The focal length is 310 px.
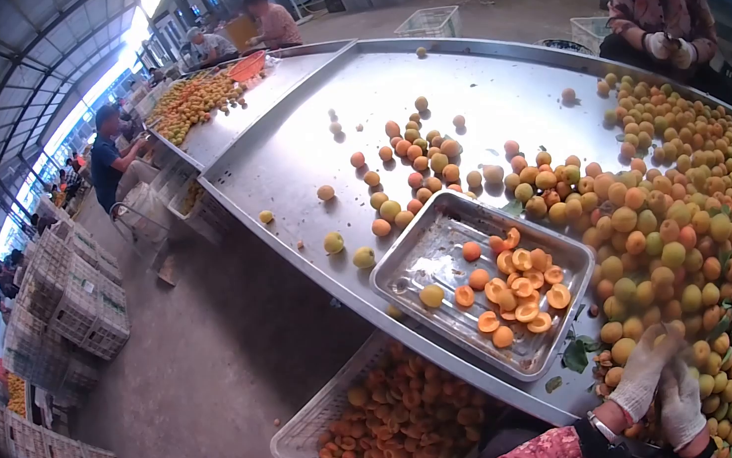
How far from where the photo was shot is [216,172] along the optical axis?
1.114 meters

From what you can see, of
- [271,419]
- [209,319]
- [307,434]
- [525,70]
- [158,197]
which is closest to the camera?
[307,434]

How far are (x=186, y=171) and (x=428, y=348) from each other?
6.199 feet

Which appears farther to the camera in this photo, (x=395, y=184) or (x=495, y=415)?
(x=395, y=184)

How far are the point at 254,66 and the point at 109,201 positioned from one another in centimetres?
157.3

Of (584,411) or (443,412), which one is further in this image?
(443,412)

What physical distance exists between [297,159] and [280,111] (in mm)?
379

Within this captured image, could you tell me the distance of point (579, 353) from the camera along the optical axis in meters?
0.375

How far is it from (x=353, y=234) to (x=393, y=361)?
334 mm

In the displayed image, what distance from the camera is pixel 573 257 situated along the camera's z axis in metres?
0.452

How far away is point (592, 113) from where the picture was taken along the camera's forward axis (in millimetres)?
618

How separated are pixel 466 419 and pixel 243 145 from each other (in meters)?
1.189

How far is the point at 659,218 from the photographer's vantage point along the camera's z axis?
0.321m

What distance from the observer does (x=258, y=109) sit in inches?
59.27

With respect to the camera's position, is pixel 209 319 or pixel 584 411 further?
pixel 209 319

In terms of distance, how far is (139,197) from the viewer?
166.7 centimetres

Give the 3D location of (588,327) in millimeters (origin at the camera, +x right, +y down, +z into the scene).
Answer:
(377, 176, 400)

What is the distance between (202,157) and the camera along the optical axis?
1.320 meters

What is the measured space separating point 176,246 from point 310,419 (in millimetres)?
1561

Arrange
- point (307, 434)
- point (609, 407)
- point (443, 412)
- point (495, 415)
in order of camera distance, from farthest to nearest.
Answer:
point (307, 434) → point (443, 412) → point (495, 415) → point (609, 407)

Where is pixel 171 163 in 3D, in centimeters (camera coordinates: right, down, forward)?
(-145.9, -46.5, 190.2)

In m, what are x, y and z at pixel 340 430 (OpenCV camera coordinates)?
(-0.079, 0.555, 0.709)

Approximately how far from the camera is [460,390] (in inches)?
22.13
